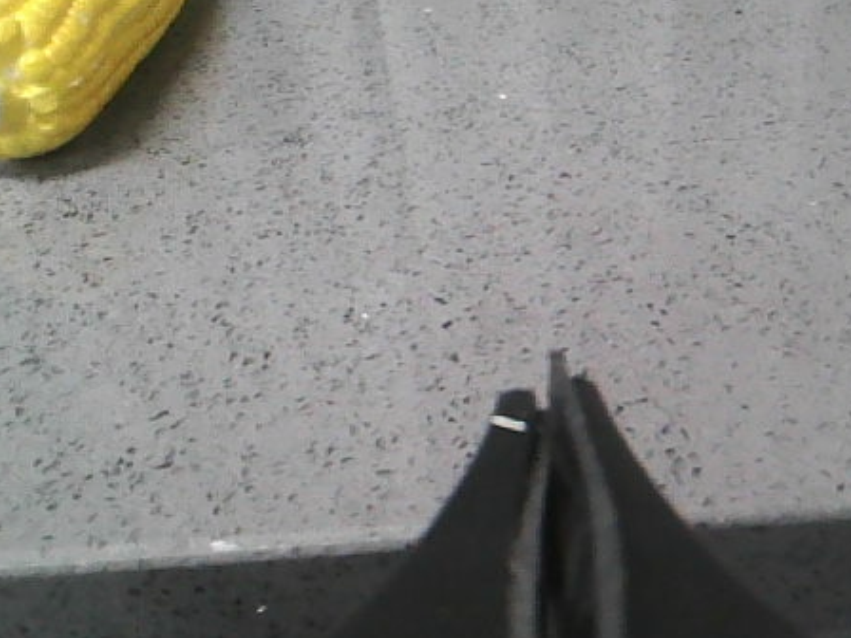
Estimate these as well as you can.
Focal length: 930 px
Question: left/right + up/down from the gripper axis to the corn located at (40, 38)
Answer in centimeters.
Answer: 14.1 left and 2.2 up

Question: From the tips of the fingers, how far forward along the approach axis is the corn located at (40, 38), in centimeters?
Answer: 16.1

